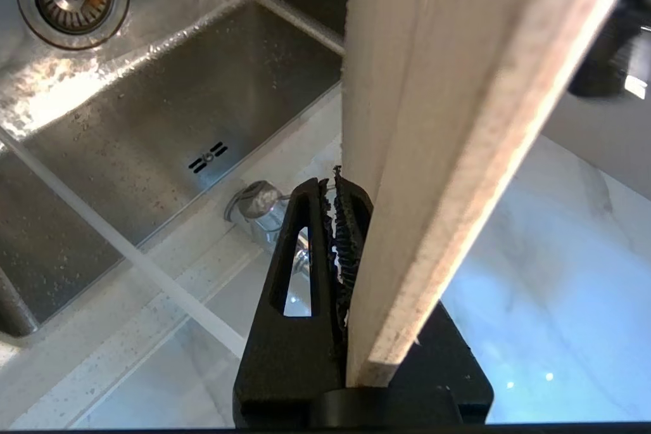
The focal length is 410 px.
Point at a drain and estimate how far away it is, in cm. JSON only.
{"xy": [72, 7], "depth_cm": 42.7}
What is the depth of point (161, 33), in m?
0.523
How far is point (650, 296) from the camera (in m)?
0.540
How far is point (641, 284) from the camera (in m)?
0.547
